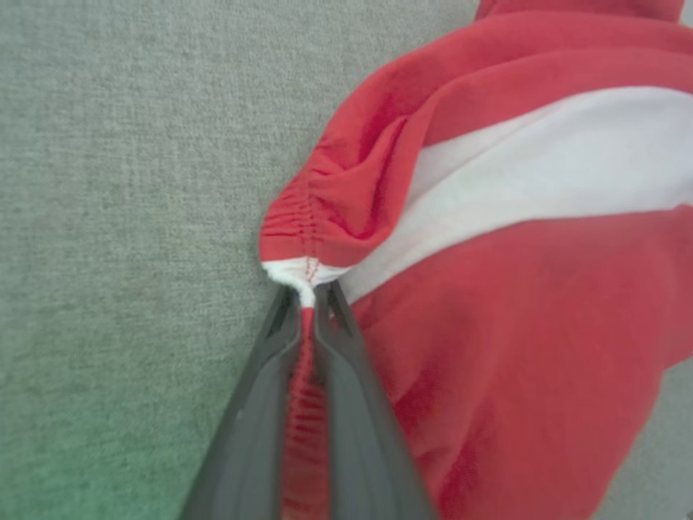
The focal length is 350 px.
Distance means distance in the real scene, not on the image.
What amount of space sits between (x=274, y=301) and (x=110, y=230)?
0.153ft

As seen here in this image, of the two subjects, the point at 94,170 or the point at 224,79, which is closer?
the point at 94,170

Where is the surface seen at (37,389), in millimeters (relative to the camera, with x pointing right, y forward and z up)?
(-70, 69, -30)

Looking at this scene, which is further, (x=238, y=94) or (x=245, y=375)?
(x=238, y=94)

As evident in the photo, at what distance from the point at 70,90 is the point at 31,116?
0.042 ft

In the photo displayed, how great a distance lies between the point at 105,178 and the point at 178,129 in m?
0.025

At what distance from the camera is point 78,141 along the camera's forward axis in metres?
0.085

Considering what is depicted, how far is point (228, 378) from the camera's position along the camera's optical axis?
0.288 feet

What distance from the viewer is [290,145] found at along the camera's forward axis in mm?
112

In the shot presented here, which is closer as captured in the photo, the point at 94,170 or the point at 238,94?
the point at 94,170

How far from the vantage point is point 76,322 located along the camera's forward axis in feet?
0.246

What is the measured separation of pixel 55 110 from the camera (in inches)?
3.32

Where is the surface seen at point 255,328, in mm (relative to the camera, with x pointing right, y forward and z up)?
(-25, 94, -19)

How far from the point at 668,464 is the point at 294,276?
0.202m

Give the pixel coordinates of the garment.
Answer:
(528, 289)

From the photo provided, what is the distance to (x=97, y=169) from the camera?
0.085 m

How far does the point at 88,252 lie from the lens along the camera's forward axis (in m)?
0.080

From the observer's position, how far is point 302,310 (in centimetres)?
8.6
